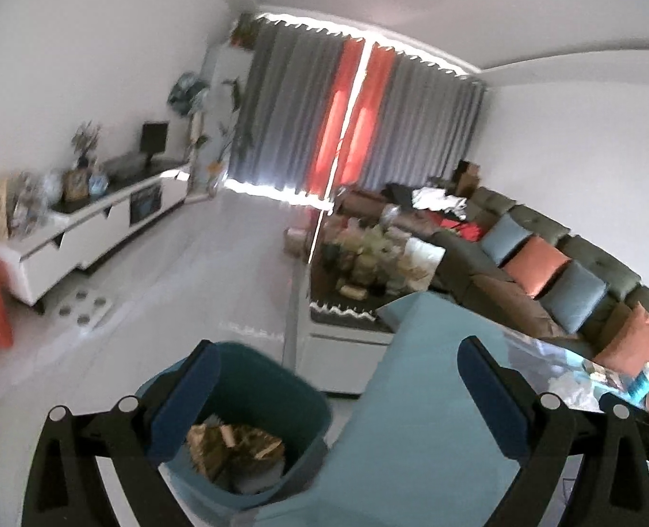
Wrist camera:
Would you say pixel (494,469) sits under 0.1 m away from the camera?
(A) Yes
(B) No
B
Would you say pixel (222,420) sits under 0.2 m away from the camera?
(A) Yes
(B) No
B
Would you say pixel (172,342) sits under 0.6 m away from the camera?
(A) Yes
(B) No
B
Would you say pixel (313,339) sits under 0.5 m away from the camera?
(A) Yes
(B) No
B
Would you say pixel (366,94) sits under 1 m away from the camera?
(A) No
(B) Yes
A
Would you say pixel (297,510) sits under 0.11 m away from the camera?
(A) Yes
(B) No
B
